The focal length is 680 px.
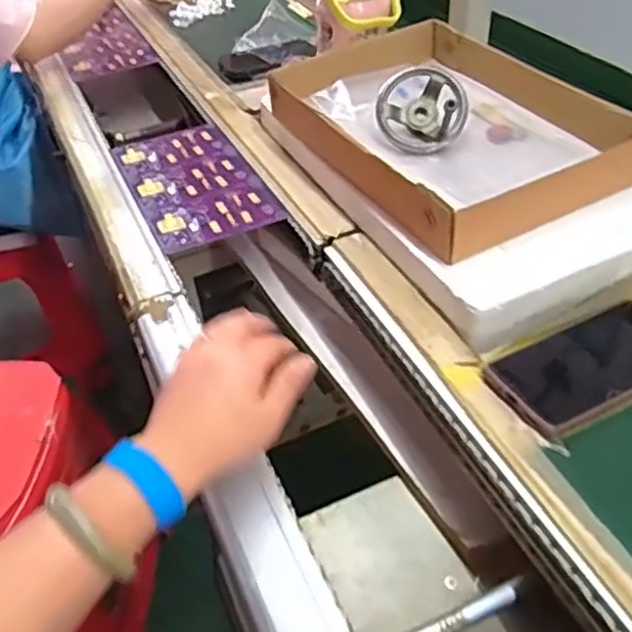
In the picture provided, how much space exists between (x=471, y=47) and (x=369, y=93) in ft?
0.476

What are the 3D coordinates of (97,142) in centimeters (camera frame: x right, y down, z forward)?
(-29.3, -23.3, 89.2)

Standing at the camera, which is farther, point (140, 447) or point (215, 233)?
point (215, 233)

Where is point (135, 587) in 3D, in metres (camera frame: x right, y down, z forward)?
(-0.296, 0.442, 1.116)

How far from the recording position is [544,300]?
58.7 centimetres

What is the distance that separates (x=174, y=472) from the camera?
418mm

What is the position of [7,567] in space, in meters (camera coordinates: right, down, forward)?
(-0.163, 0.132, 0.357)

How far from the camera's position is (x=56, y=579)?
1.203ft

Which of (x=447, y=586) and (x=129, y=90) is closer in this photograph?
(x=447, y=586)

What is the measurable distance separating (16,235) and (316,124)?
85.0 cm

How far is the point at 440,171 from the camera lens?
29.25 inches

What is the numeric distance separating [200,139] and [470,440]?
1.845 feet

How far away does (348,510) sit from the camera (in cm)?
60.6

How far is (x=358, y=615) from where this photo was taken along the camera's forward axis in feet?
1.767

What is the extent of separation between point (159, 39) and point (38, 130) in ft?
0.944

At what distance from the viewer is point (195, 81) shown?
1.009 meters

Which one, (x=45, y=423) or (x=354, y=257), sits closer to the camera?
(x=354, y=257)

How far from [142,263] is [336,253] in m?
0.197

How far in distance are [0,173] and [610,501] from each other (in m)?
1.106

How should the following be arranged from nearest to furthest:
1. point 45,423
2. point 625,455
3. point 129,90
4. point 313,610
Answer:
point 313,610, point 625,455, point 45,423, point 129,90

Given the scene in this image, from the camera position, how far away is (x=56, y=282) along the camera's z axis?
1504 millimetres

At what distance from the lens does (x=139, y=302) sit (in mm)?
638

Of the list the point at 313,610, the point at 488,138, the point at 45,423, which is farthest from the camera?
the point at 45,423
